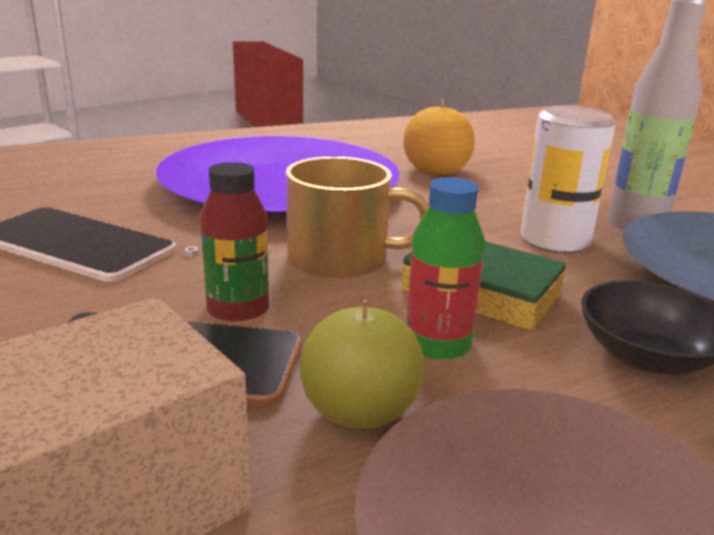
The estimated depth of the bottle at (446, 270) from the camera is four hundred seventeen millimetres.
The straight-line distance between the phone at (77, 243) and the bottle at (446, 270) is three hundred twenty-five millimetres.
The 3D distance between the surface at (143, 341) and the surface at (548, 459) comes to two hundred fourteen millimetres.
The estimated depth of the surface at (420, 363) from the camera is three hundred sixty-six millimetres.
